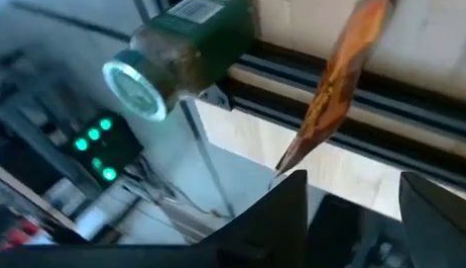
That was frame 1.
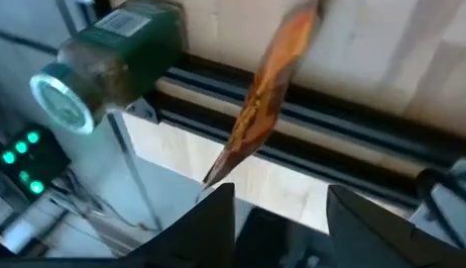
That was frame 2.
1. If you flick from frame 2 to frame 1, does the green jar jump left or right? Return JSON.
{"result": "right"}
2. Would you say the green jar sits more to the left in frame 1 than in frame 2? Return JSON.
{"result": "no"}
